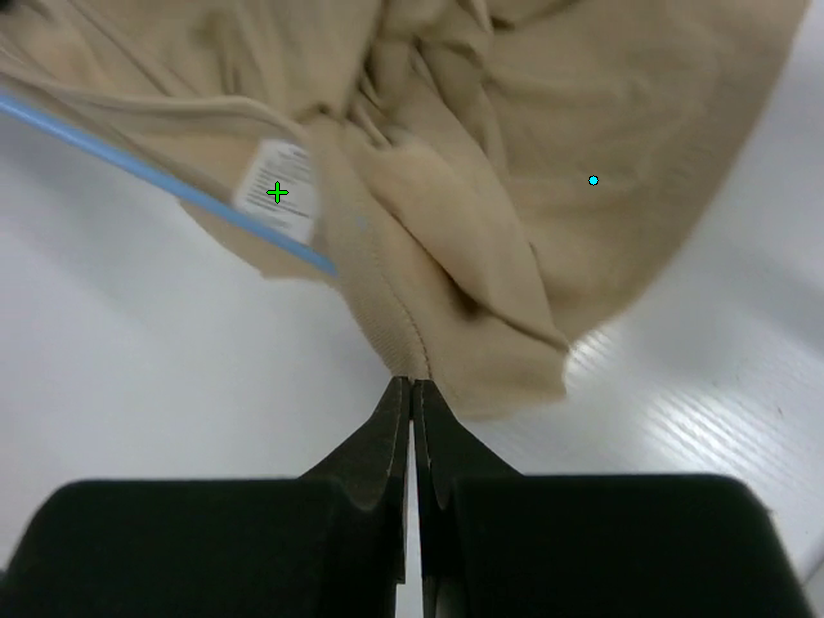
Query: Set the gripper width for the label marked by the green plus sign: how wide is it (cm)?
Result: 2.7 centimetres
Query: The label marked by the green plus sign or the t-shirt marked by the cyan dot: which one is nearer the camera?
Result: the label
